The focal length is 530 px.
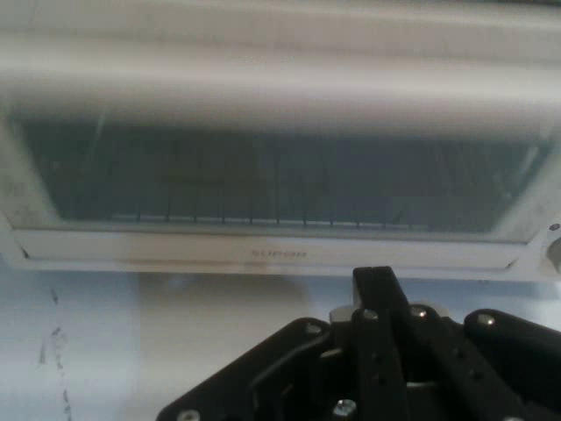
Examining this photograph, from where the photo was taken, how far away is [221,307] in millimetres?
446

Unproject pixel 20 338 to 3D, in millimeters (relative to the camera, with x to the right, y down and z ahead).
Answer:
(-200, 99, 411)

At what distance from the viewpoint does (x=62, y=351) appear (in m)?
0.408

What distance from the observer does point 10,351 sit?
403 millimetres

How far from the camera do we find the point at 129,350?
16.30 inches

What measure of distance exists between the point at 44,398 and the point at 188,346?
107mm

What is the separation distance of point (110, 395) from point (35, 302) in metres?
0.105

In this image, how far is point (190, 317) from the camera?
1.435 feet

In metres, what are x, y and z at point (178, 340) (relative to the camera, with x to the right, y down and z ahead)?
(-0.082, 0.104, 0.423)

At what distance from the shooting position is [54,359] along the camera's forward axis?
403 millimetres

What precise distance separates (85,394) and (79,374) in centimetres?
1.6

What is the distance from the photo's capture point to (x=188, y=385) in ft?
1.311

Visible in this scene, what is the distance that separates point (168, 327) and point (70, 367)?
76 millimetres

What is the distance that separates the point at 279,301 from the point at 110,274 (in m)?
0.147

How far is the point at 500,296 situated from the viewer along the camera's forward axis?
47.8 centimetres

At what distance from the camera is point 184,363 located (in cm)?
41.1

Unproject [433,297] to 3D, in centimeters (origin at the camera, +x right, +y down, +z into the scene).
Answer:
(13.5, 7.8, 47.0)

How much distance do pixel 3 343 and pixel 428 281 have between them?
1.162 feet
